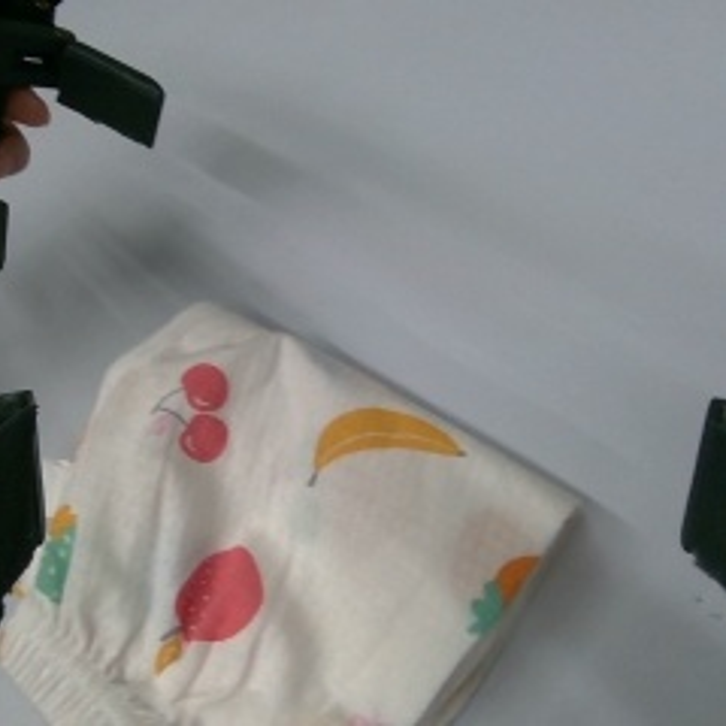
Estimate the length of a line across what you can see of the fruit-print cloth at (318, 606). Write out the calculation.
True size ≈ 14.1 cm
Edge pixels: (62, 467), (471, 690)
Size in the image = √((471 − 62)² + (690 − 467)²) = 466 px
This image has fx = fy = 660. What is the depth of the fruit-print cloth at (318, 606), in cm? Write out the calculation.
Depth = focal length × true size ÷ size in the image = 660 × 14.1 ÷ 466 = 20.0 cm
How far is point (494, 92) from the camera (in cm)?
28.1
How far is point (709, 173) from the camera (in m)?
0.218
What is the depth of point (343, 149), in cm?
30.0
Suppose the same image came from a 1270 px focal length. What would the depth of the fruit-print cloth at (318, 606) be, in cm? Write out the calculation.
Depth = focal length × true size ÷ size in the image = 1270 × 14.1 ÷ 466 = 38.4 cm
